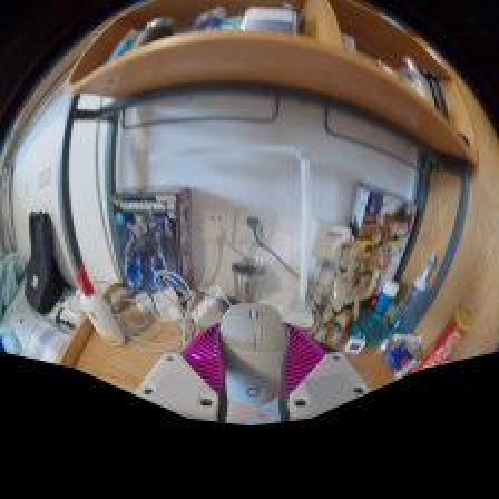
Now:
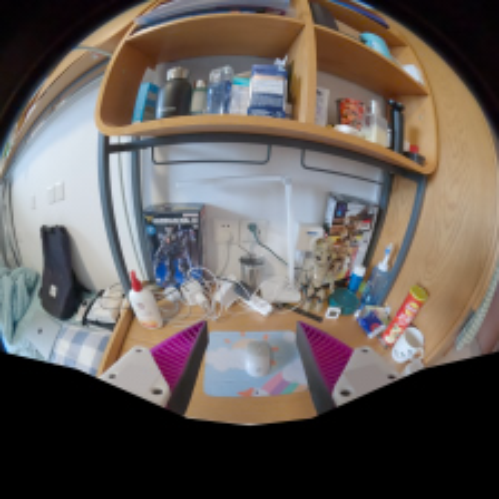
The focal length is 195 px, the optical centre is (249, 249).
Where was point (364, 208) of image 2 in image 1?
[401, 205]
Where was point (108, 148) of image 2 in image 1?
[73, 113]
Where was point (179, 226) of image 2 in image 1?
[151, 213]
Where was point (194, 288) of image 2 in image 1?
[168, 299]
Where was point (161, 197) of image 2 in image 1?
[139, 178]
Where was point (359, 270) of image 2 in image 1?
[391, 288]
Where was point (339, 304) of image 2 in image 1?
[363, 333]
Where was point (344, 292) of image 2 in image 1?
[369, 317]
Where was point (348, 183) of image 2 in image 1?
[381, 172]
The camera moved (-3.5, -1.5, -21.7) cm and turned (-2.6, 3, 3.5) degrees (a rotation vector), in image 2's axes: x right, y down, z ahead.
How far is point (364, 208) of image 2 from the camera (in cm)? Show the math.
Match in image 1: (401, 205)
Lens distortion: too large to triangulate
Depth by eye ≈ 66.3 cm
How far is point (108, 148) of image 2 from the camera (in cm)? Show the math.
Match in image 1: (73, 113)
Lens distortion: too large to triangulate
Depth by eye ≈ 35.8 cm
